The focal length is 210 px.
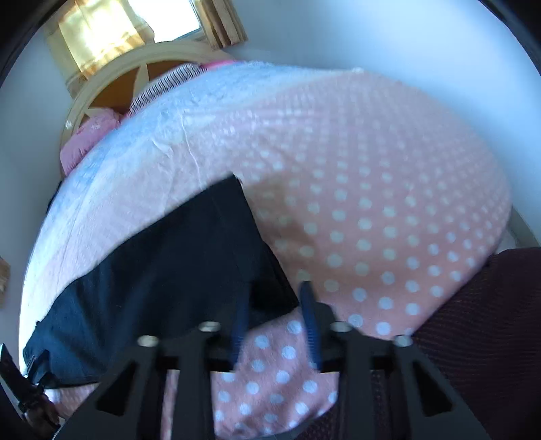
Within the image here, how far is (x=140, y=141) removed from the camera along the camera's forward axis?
48.8 centimetres

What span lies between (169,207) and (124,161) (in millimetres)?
392

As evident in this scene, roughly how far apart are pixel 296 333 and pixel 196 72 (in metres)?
1.55

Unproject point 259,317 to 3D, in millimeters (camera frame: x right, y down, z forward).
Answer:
(-8, 55, 128)

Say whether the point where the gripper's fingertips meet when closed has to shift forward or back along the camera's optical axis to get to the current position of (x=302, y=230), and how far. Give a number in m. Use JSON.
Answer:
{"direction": "forward", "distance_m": 0.029}

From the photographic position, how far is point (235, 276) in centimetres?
13.7

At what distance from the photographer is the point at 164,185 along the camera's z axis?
272 millimetres

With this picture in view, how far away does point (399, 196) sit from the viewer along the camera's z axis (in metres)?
0.15

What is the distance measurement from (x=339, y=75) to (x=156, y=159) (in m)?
0.44

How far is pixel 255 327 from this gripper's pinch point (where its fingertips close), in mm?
31

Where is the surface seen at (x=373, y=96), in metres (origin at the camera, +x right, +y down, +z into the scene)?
(0.166, -0.224, 0.259)

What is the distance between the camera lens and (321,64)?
1213mm

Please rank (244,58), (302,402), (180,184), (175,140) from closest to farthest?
(302,402) < (180,184) < (175,140) < (244,58)

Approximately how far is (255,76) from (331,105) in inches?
18.33

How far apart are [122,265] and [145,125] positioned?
69.2 cm

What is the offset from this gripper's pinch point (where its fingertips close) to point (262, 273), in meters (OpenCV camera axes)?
(-0.007, -0.010, 0.001)

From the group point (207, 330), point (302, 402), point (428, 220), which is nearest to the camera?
point (207, 330)

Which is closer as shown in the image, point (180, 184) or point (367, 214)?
point (367, 214)

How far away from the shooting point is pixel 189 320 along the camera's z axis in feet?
0.45

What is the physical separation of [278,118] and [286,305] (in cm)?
26.0

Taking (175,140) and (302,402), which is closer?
(302,402)

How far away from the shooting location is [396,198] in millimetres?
152

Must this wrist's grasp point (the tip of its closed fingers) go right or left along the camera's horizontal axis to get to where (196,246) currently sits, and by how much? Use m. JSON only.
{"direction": "left", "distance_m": 0.062}

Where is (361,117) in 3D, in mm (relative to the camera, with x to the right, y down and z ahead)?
(117, -151, 225)

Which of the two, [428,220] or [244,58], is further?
[244,58]

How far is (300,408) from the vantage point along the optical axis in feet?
0.32

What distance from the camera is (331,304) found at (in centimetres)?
12.6
